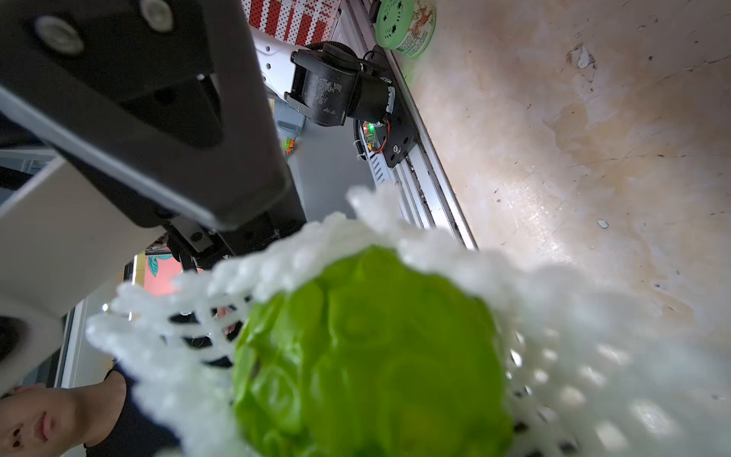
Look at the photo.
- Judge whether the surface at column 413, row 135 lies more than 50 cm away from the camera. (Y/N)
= N
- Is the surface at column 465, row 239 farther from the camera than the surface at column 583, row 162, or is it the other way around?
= surface at column 465, row 239
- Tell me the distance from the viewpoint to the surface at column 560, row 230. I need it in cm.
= 22.3
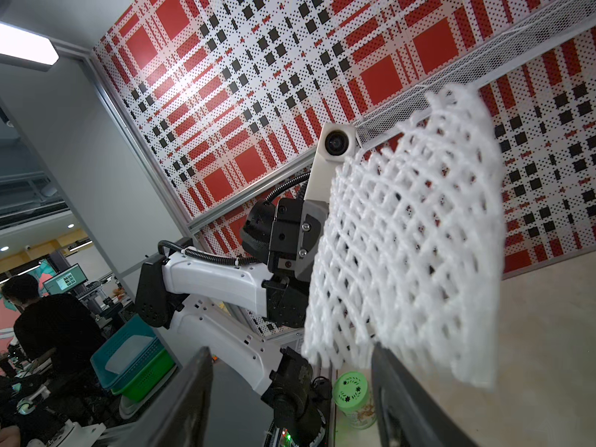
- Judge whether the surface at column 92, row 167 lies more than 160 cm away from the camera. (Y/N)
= N
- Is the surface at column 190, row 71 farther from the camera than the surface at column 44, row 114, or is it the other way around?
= surface at column 44, row 114
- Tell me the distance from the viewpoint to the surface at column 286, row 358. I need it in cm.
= 44.7
